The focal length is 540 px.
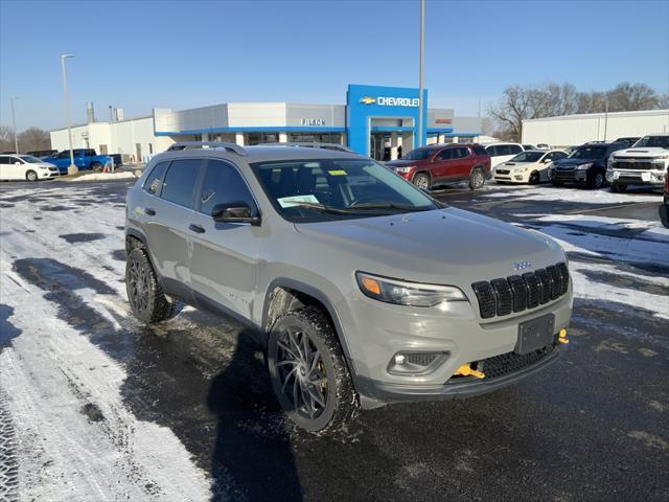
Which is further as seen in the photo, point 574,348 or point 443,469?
point 574,348

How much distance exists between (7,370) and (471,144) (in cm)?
2044

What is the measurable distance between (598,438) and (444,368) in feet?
4.04

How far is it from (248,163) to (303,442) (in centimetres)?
213

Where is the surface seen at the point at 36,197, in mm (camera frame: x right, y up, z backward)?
(-11769, 2123, -21422)

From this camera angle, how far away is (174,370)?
454cm

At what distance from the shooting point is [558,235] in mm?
10477

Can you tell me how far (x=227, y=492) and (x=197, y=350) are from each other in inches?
87.2

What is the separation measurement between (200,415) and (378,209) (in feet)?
6.48

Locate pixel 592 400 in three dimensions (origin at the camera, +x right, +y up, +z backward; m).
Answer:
(1.85, -1.07, -3.90)

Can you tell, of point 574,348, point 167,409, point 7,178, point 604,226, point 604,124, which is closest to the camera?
point 167,409

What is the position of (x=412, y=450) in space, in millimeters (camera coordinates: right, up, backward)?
(475, -1214, -3312)

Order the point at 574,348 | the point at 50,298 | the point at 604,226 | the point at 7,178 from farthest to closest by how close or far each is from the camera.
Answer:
the point at 7,178, the point at 604,226, the point at 50,298, the point at 574,348

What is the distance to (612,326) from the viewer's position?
5.39 m

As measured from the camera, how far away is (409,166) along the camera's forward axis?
19938 millimetres

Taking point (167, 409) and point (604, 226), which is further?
point (604, 226)

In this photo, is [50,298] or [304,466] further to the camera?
[50,298]

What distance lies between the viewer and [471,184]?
21.9m

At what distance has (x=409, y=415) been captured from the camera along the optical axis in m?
3.76

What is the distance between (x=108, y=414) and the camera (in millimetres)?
3762

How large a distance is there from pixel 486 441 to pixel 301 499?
1.26 metres

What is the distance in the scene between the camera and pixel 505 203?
54.3 ft

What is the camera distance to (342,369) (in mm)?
3195
